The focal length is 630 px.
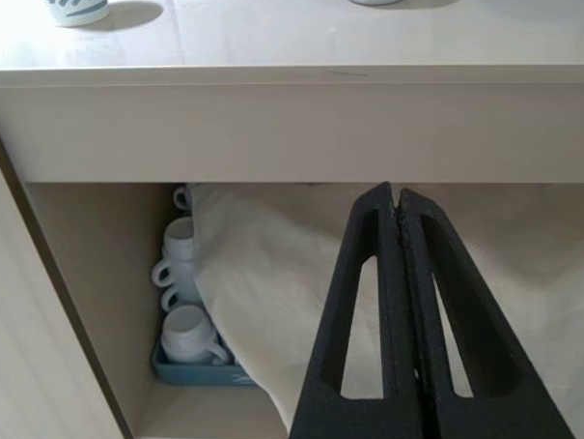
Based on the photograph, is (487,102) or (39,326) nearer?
(487,102)

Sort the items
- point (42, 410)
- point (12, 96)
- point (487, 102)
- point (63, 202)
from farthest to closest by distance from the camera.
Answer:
point (42, 410), point (63, 202), point (12, 96), point (487, 102)

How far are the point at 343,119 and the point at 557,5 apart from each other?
21.3 cm

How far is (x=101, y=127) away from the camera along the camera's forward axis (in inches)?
20.25

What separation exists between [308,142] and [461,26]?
152 mm

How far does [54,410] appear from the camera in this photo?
0.749 m

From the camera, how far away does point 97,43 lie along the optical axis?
1.699 ft

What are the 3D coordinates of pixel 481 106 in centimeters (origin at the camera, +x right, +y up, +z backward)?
(14.0, 8.3, -45.6)

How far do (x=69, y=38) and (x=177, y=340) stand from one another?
1.379 feet

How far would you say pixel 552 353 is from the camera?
2.299 ft

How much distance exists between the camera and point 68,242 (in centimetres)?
63.4

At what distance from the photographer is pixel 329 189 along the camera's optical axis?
2.710 feet

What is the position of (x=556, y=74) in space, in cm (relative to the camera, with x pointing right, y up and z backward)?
(18.6, 10.2, -43.2)

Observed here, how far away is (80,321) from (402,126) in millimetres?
394

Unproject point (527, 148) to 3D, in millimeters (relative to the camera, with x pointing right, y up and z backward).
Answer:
(182, 55, -473)

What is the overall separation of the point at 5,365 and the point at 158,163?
1.110 feet

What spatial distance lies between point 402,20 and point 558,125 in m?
0.151

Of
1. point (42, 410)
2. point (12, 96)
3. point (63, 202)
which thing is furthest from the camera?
point (42, 410)

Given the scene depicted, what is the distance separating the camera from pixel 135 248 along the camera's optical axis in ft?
2.626

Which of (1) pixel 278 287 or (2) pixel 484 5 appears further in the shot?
(1) pixel 278 287

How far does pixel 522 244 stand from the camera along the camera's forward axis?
0.708 meters

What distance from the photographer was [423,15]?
518mm

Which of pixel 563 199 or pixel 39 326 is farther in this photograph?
pixel 563 199
